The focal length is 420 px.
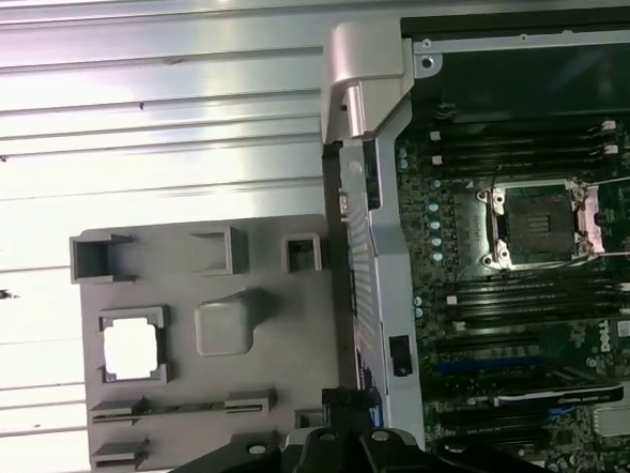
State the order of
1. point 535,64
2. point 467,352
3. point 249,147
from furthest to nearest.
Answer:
1. point 249,147
2. point 467,352
3. point 535,64

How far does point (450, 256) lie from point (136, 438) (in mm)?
309

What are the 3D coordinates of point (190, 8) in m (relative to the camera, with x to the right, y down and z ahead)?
(-0.112, -0.206, 0.385)

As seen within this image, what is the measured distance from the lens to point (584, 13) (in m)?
0.215

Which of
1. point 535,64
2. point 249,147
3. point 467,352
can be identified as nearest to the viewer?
point 535,64

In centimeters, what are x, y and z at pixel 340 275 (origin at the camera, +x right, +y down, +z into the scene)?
(2.2, 3.3, 35.8)

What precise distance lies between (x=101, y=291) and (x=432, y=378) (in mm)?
288

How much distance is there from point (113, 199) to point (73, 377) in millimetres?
159

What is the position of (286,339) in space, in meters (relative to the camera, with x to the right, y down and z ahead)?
(-0.025, 0.089, 0.363)

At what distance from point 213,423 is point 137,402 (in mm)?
65

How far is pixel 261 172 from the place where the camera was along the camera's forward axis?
0.377 metres

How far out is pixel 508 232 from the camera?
35.6 centimetres

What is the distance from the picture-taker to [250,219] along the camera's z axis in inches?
14.57

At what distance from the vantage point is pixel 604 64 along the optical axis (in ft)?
0.858

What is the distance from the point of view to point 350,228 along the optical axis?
32.5 centimetres

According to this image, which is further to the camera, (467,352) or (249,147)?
(249,147)

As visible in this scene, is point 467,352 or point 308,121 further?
point 308,121

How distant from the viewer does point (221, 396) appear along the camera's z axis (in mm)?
360

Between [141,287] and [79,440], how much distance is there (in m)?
0.144

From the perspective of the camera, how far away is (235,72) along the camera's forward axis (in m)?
0.382

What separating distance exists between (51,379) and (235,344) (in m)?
0.242

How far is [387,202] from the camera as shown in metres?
0.223
